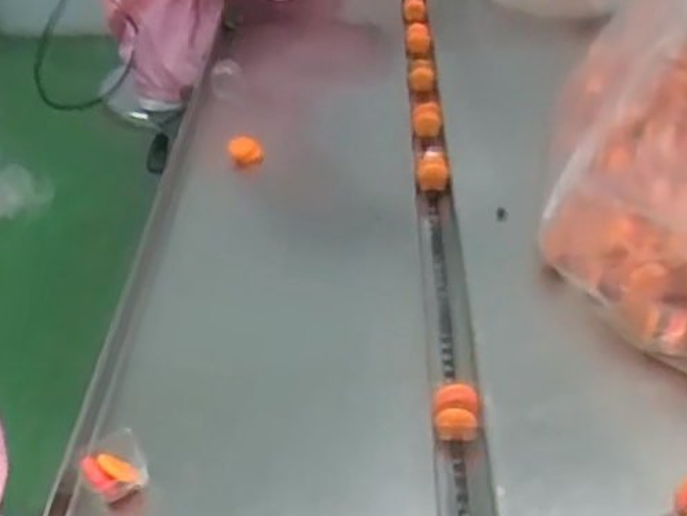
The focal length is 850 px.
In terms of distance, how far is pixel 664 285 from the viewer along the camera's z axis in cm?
56.3

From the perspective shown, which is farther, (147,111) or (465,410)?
(147,111)

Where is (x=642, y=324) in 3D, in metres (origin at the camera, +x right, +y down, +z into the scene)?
(0.205, 0.046, 0.570)

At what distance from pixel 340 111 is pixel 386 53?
0.117 m

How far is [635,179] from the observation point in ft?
1.972

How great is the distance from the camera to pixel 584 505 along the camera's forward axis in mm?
502

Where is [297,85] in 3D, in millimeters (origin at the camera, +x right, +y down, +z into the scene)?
(-62, -241, 1196)

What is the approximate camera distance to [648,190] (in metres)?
0.595

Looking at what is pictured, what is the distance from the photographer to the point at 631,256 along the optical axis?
0.573 meters

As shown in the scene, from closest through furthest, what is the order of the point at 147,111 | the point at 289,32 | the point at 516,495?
the point at 516,495
the point at 289,32
the point at 147,111

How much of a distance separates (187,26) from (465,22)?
1.342 ft

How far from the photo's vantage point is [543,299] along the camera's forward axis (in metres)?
0.681

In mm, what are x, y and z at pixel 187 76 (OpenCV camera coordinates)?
(-233, -272, 1300)

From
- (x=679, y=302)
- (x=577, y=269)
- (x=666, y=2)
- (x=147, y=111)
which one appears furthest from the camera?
(x=147, y=111)

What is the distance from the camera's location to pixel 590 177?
0.633m

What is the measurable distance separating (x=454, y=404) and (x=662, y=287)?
16.4 centimetres

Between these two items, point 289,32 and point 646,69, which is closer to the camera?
point 646,69

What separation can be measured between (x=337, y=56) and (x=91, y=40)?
1492 millimetres

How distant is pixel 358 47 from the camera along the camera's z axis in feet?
3.788

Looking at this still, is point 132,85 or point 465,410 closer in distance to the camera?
point 465,410

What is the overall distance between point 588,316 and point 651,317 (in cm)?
6.5

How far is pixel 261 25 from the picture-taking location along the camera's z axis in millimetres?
1153

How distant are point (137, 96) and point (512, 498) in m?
1.041
